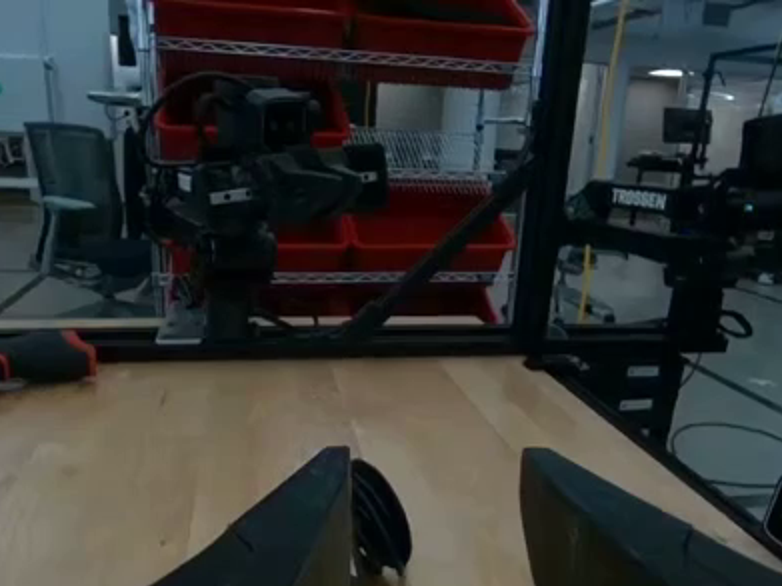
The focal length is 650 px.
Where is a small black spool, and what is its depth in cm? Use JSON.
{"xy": [381, 523], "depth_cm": 37.3}
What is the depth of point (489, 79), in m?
2.048
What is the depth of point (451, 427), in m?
0.590
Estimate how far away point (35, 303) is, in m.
3.358
